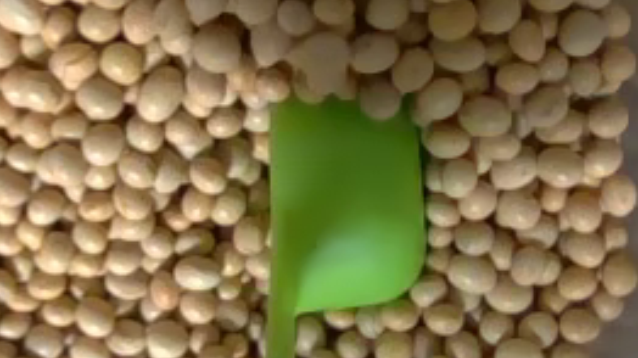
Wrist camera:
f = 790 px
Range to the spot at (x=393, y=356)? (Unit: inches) 5.6 inches
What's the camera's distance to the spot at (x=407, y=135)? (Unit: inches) 5.0 inches
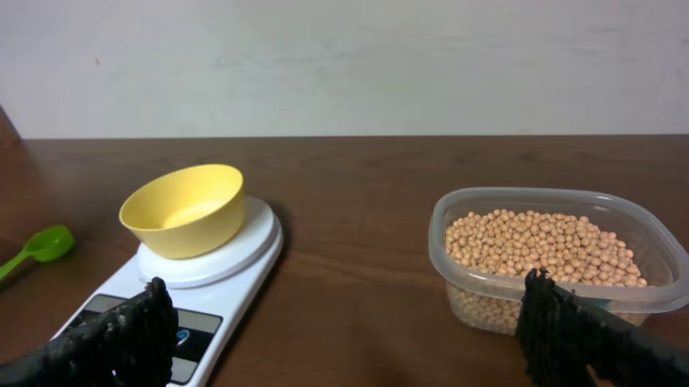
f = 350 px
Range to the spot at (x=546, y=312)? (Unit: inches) 3.1 inches
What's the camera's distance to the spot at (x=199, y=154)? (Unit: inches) 25.8 inches
